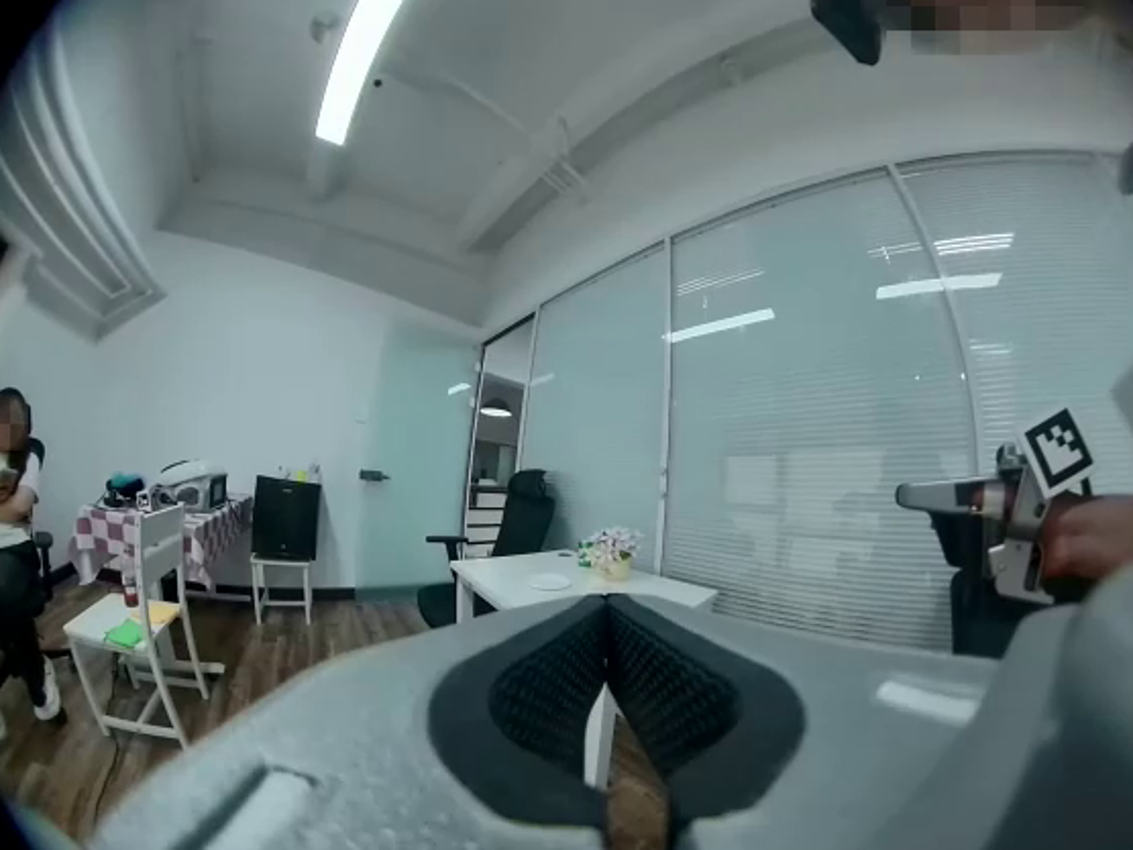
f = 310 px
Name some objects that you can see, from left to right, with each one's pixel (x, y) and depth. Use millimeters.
1. white table: [502, 581]; 958 mm
2. black office chair: [528, 510]; 1678 mm
3. flower pot: [612, 569]; 1090 mm

